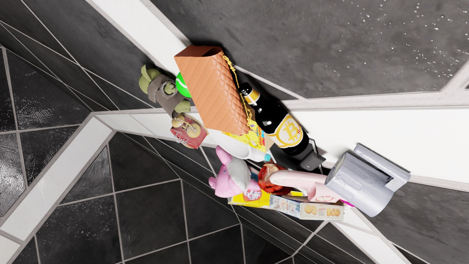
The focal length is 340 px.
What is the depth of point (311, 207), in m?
0.884
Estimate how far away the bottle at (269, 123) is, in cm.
64.7
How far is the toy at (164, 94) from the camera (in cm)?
86.9
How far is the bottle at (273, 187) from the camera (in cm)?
96.9
